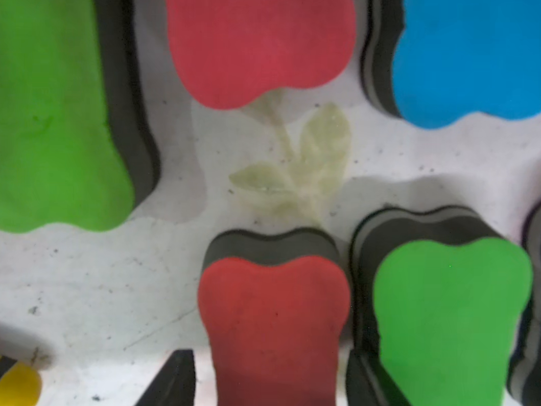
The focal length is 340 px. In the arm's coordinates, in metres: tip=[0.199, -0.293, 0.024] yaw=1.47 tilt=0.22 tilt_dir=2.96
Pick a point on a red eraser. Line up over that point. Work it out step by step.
Red eraser: at (273, 300)
Where the gripper would land: (271, 368)
Offset right in the image ≈ 0.001 m
Offset up in the image ≈ 0.024 m
Image right, in the arm's axes = (cos(yaw), sin(yaw)) = (cos(1.47), sin(1.47)) = (0.101, 0.995)
Image up, in the arm's axes = (-sin(yaw), cos(yaw)) = (-0.995, 0.101)
Move = offset right * image right + offset up * image up = 0.001 * (0.101, 0.995) + 0.024 * (-0.995, 0.101) = (-0.024, 0.003) m
Goal = tip + move = (0.199, -0.293) + (-0.024, 0.003) = (0.175, -0.290) m
Distance to move = sqrt((-0.024)^2 + 0.003^2) = 0.024 m
Already lined up (within 0.02 m)? 0.024 >= 0.02, so no
